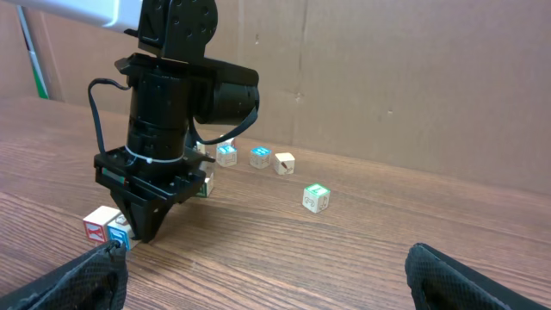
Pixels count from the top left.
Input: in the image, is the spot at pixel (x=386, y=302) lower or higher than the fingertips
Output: Lower.
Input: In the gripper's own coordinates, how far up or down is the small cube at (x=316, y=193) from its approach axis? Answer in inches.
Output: 6.2 inches down.
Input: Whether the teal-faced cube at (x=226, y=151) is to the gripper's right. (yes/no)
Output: No.
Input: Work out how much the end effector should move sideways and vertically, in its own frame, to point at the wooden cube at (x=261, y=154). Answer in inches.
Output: 1.0 inches left and 5.9 inches down.
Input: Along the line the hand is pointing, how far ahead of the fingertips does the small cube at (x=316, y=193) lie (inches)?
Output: About 11.2 inches.
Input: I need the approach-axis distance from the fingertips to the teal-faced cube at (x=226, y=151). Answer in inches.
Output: About 16.2 inches.
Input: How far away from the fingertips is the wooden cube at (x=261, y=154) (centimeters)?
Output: About 43.9 centimeters.
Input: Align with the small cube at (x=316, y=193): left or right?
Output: Right.
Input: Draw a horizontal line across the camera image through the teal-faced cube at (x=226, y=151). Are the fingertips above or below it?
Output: Below.
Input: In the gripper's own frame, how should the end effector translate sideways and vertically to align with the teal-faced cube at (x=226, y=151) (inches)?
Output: 3.6 inches left and 5.7 inches down.
